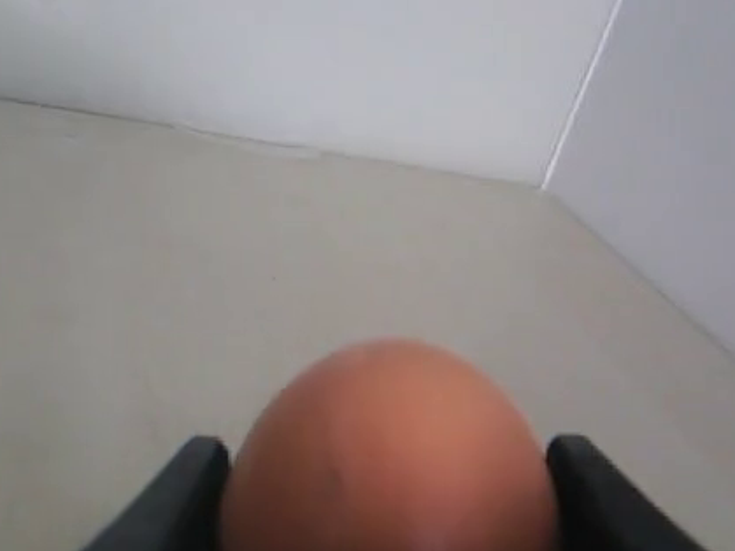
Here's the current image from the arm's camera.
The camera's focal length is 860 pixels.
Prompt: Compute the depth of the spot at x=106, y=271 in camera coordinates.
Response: The spot at x=106, y=271 appears at a camera distance of 44.3 cm.

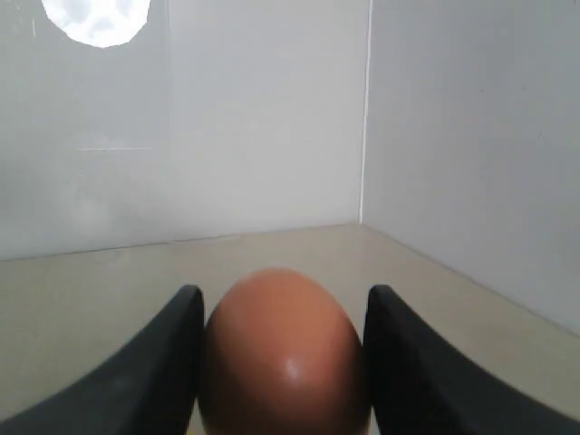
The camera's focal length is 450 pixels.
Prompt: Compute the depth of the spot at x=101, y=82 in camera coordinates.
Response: The spot at x=101, y=82 appears at a camera distance of 59.4 cm.

